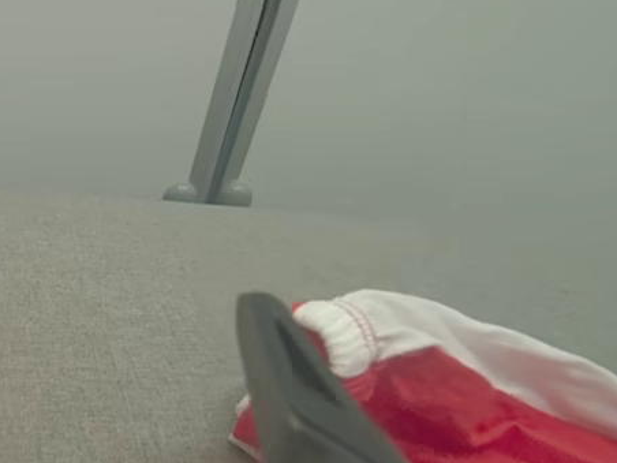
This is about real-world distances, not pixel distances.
the spot at [485, 179] distance from the spot at [404, 280]: 21.4 inches.
the spot at [318, 62] range from camera: 29.8 inches.
the spot at [474, 172]/the spot at [612, 447] closer to camera: The spot at [612, 447].
the spot at [404, 280] range from camera: 17.1 inches.
the spot at [612, 447] → the spot at [318, 62] length: 23.2 inches.
the spot at [149, 187] or the spot at [485, 179] nearer camera: The spot at [149, 187].
Euclidean distance the spot at [474, 172] to the spot at [149, 187]: 16.7 inches.
